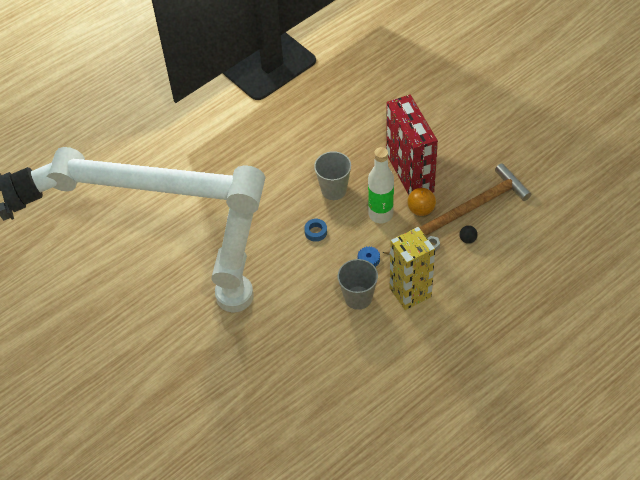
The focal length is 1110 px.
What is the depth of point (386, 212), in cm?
264.5
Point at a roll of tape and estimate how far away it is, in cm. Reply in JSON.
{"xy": [315, 235], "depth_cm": 264.0}
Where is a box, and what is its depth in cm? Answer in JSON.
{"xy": [411, 268], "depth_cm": 240.2}
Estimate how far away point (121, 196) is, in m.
2.757
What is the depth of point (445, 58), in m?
2.981
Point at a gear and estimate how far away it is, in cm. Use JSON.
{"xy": [371, 254], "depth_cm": 260.4}
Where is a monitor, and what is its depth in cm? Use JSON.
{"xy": [233, 43], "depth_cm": 282.7}
